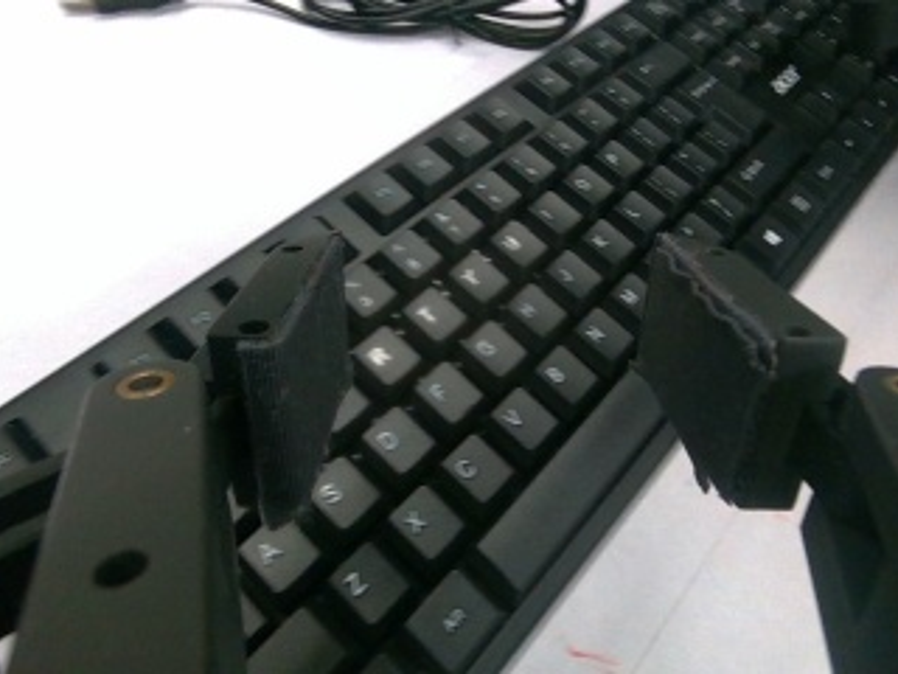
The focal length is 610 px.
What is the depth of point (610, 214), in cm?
20.3
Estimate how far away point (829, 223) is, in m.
0.224
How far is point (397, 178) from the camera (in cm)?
19.9
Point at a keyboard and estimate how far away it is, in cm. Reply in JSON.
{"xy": [700, 122], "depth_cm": 23.5}
